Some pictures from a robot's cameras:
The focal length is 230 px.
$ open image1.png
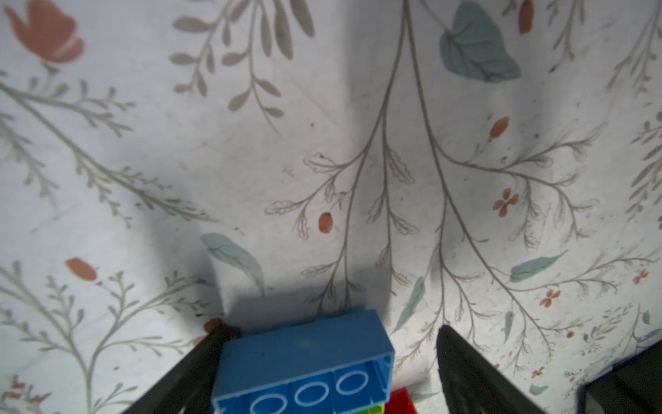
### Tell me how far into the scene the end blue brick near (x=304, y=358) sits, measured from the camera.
3.2 inches.

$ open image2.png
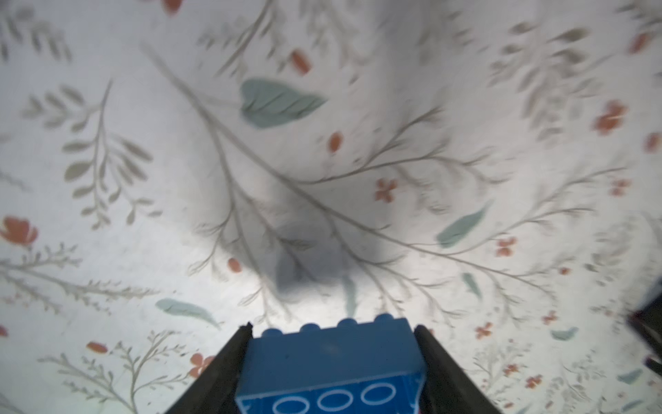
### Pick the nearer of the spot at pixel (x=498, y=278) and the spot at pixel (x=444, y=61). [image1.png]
The spot at pixel (x=444, y=61) is closer.

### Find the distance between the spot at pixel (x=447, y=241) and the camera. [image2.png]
The depth is 5.1 inches.

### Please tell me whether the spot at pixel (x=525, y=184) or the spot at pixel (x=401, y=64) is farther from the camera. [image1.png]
The more distant is the spot at pixel (x=525, y=184).

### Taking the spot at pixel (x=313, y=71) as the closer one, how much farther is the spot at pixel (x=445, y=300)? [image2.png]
Looks like 2.1 inches.

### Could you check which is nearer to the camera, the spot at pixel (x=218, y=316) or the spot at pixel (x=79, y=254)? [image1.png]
The nearer one is the spot at pixel (x=79, y=254).

